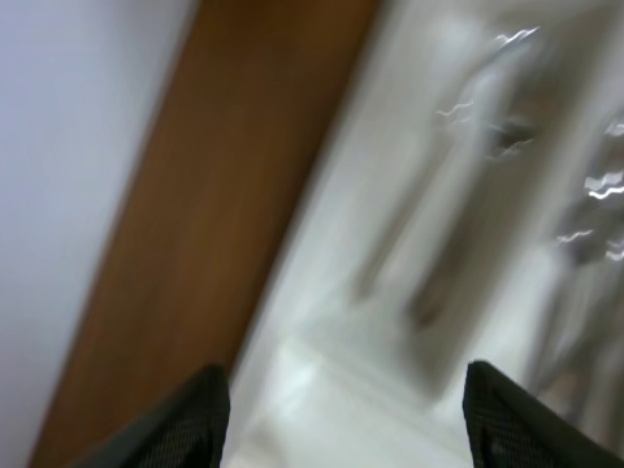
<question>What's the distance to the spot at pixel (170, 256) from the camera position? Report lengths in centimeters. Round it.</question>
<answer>~35 centimeters.</answer>
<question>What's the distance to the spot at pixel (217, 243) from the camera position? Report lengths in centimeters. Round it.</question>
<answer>~33 centimeters.</answer>
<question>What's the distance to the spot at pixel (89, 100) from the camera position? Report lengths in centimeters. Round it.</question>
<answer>~36 centimeters.</answer>
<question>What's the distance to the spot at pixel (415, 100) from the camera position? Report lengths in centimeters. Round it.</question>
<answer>~26 centimeters.</answer>
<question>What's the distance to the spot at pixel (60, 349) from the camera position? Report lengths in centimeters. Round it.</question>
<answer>~41 centimeters.</answer>
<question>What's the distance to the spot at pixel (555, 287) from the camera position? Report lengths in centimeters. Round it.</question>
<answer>~22 centimeters.</answer>
